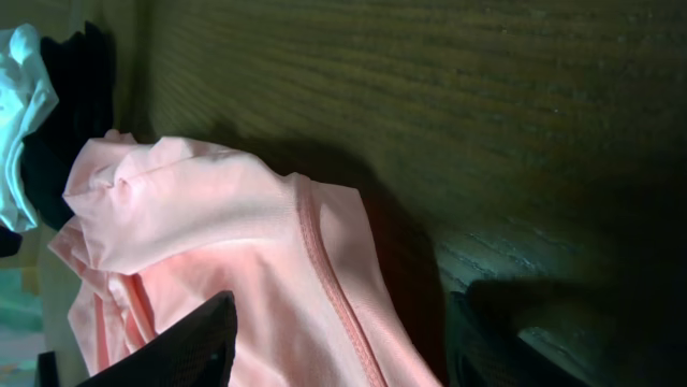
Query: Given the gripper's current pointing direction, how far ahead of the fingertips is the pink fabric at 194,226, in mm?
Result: about 84 mm
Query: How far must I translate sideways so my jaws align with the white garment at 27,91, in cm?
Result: left 32.7 cm
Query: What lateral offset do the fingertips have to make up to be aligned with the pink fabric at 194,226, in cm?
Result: left 7.6 cm
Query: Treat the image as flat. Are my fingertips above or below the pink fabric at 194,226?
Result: below
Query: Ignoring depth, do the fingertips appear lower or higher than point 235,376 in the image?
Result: higher
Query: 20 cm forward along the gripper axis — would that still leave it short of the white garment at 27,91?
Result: yes
